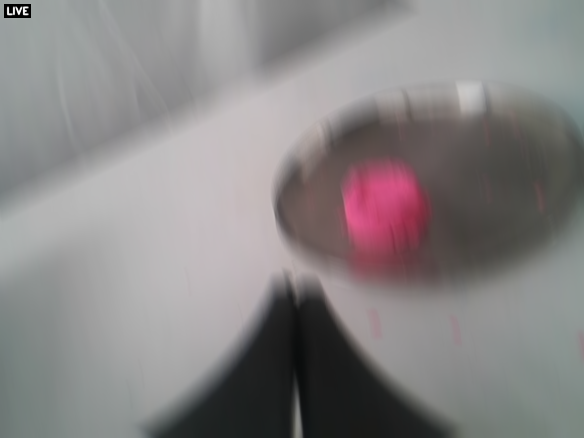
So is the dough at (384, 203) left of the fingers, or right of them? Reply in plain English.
Compared with the jaws, the dough at (384, 203) is off to the right.

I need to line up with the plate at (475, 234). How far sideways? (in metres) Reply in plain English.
The left/right gap between the gripper fingers and the plate at (475, 234) measures 0.133 m to the right.

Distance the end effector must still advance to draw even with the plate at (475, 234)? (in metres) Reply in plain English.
The fingertips would draw even with the plate at (475, 234) after a forward move of 0.200 m.

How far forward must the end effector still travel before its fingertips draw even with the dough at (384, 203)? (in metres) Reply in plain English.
Projected onto the approach axis, the distance from the fingertips to the dough at (384, 203) comes to 0.224 m.

